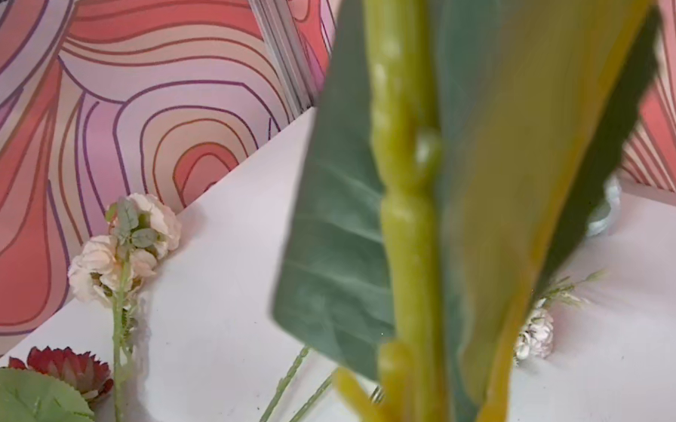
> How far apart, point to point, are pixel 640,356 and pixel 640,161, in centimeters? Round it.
22 cm
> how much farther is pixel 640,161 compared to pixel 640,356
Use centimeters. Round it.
14 cm
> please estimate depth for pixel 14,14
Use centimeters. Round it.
60 cm
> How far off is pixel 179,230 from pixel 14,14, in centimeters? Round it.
24 cm
